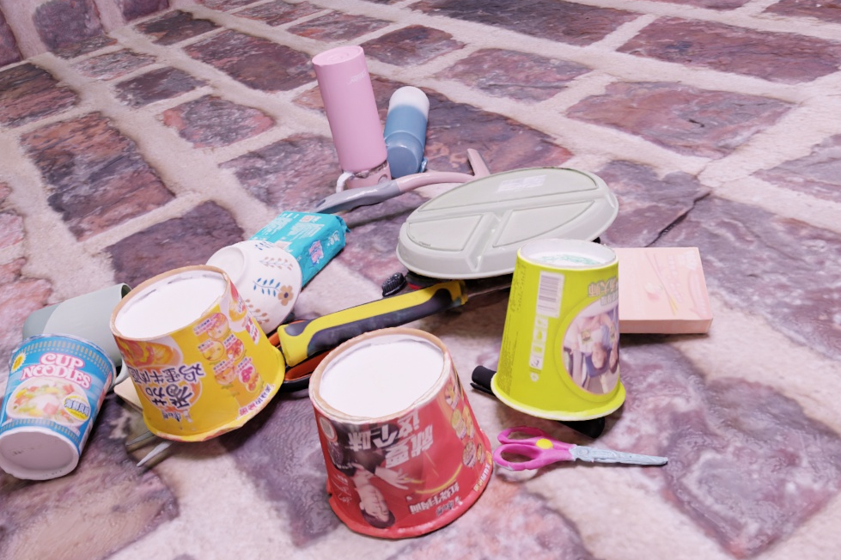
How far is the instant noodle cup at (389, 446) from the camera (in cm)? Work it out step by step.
Edge pixels: (400, 326), (399, 538)
Physical span across the view ≈ 16.4 cm
Span in pixels = sqrt((400 - 399)^2 + (538 - 326)^2) = 212 px
Focal length ≈ 790 px
Distance = focal length * physical span / span in pixels = 790 * 16.4 / 212 = 61.1 cm
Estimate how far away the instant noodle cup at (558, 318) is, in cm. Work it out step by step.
Edge pixels: (558, 239), (558, 420)
Physical span across the view ≈ 14.8 cm
Span in pixels = 420 - 239 = 181 px
Distance = focal length * physical span / span in pixels = 790 * 14.8 / 181 = 64.6 cm
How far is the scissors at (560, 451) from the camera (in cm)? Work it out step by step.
Edge pixels: (493, 459), (668, 459)
Physical span across the view ≈ 13.6 cm
Span in pixels = 668 - 493 = 175 px
Distance = focal length * physical span / span in pixels = 790 * 13.6 / 175 = 61.4 cm
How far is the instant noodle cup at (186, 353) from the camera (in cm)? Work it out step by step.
Edge pixels: (170, 270), (229, 432)
Physical span across the view ≈ 15.6 cm
Span in pixels = sqrt((229 - 170)^2 + (432 - 270)^2) = 172 px
Distance = focal length * physical span / span in pixels = 790 * 15.6 / 172 = 71.7 cm
